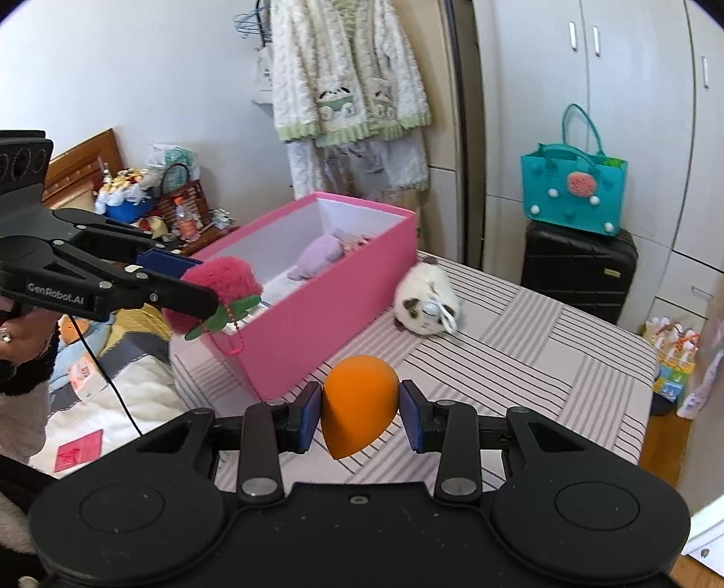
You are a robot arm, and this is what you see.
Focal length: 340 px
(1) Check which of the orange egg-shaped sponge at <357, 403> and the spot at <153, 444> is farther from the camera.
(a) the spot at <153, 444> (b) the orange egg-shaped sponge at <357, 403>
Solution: (b)
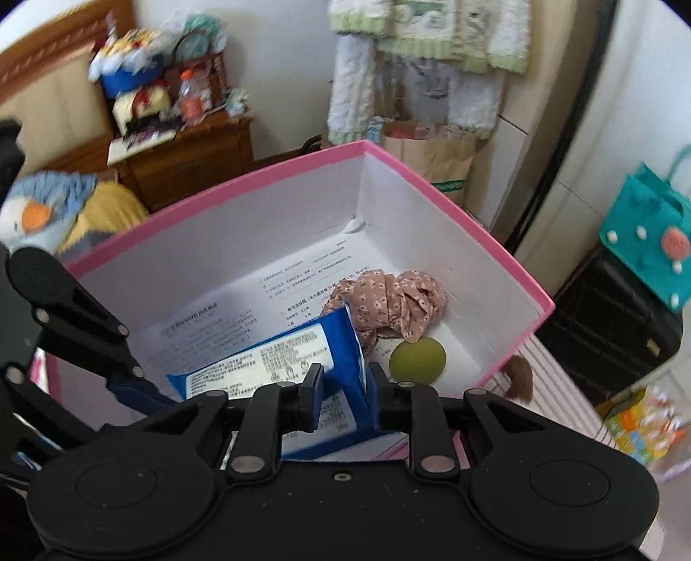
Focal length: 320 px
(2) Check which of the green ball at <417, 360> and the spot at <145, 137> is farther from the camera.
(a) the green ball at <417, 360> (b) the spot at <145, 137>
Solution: (b)
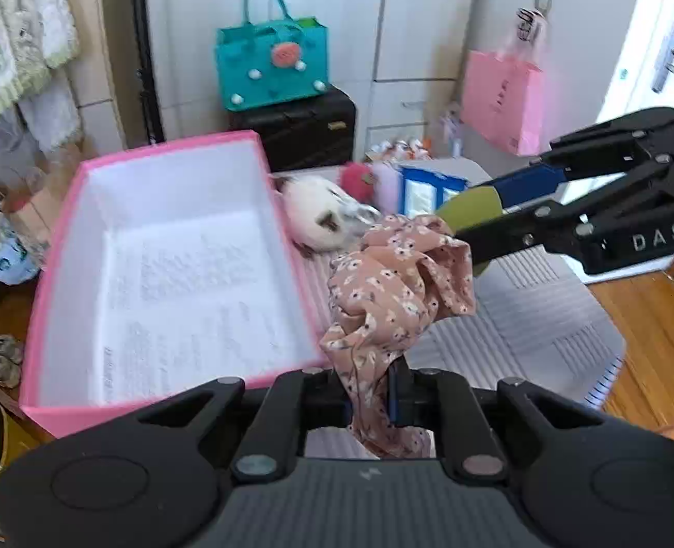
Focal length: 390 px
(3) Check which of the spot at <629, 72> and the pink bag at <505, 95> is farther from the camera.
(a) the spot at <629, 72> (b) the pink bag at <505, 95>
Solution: (b)
